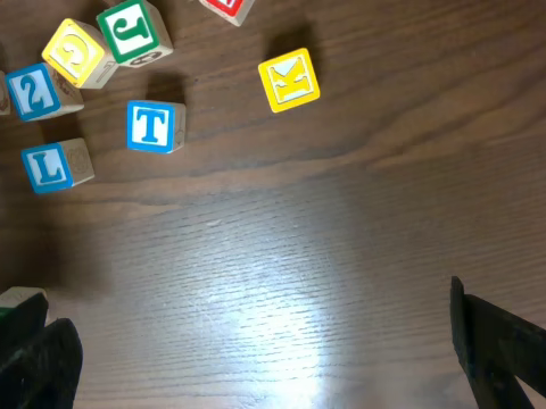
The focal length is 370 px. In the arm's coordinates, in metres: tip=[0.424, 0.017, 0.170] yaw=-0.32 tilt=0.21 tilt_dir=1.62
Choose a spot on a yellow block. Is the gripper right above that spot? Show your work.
Yellow block: pixel (286, 72)
Spot straight below the gripper: (274, 194)
Gap right in the image ≈ 0.007 m
Gap up in the image ≈ 0.081 m
Image right, in the arm's axes = (cos(yaw), sin(yaw)) = (cos(-0.32), sin(-0.32)) = (0.949, -0.315)
Image up, in the arm's axes = (-sin(yaw), cos(yaw)) = (0.315, 0.949)
Move = gap right × image right + gap up × image up = 0.007 × (0.949, -0.315) + 0.081 × (0.315, 0.949) = (0.032, 0.075) m
Goal = tip + move = (0.424, 0.017) + (0.032, 0.075) = (0.456, 0.092) m
Length of the move = √(0.032² + 0.075²) = 0.082 m
Lined up (within 0.02 m)? 0.082 ≥ 0.02, so no
